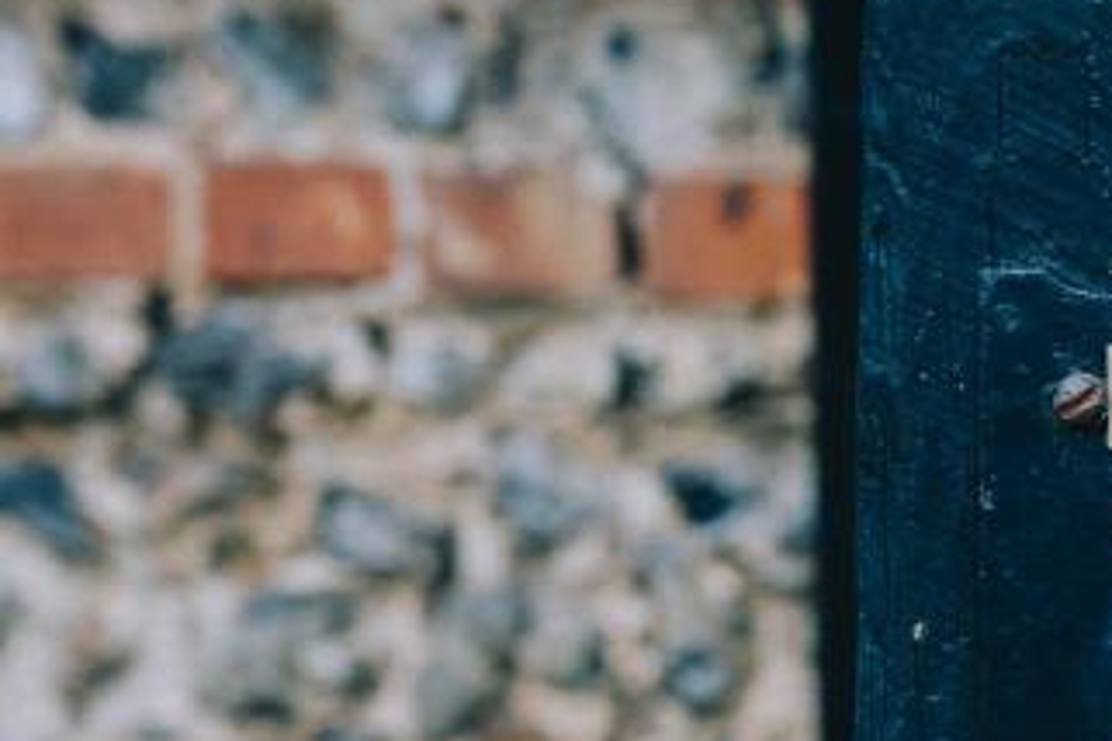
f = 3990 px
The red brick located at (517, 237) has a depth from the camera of 2.2 metres.
